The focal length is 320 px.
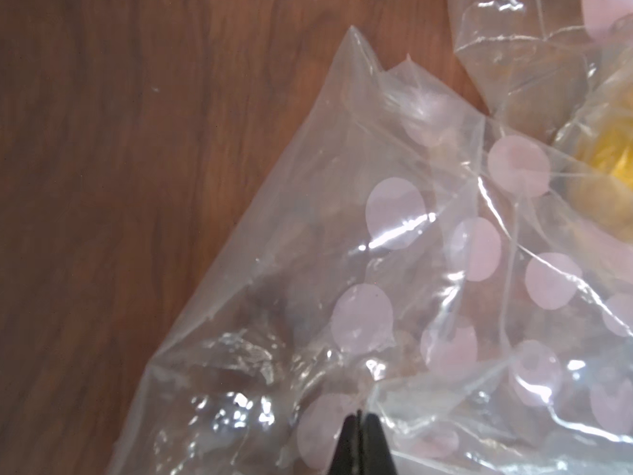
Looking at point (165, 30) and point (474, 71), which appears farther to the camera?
point (474, 71)

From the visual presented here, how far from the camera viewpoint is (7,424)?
9.5 centimetres

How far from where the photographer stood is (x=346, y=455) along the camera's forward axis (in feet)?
0.239

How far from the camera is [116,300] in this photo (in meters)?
0.099

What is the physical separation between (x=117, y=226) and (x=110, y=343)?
3.1 cm

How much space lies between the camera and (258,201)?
107 mm

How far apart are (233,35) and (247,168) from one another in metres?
0.036

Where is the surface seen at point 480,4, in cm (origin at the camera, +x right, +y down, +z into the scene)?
(6.4, -8.5, 11.7)

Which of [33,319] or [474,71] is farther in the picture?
[474,71]

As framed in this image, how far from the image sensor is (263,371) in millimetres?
110

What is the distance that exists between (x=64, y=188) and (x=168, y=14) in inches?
2.02

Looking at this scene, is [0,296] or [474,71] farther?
[474,71]

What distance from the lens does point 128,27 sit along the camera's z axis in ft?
0.308

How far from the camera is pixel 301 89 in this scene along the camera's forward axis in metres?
0.107

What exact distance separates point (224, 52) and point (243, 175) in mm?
34

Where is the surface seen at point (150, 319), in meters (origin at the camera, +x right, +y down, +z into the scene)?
(-0.047, 0.022, 0.102)

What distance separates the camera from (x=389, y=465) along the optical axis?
6.9 centimetres

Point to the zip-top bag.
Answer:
(458, 269)
